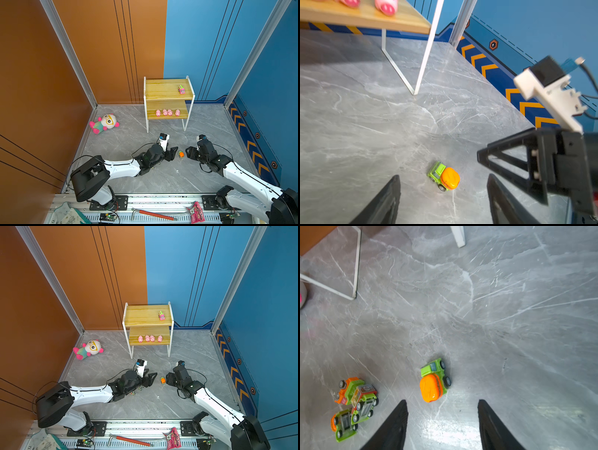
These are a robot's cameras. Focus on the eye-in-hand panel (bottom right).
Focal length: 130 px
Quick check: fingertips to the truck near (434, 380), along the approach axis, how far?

2.1 inches

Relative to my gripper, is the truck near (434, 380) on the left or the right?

left

